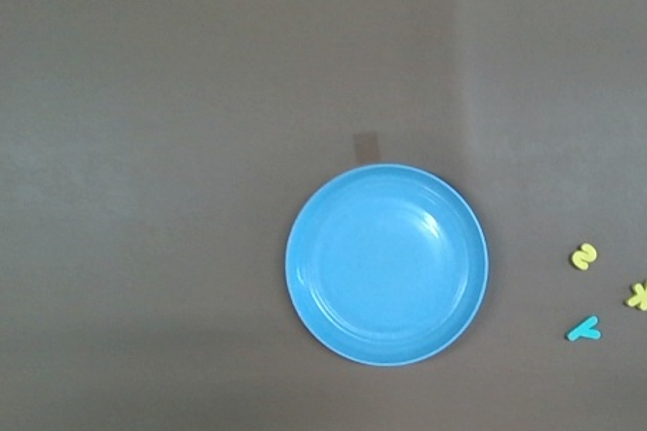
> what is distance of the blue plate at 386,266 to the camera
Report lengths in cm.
about 55.2 cm
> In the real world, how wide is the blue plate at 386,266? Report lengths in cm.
about 19.9 cm
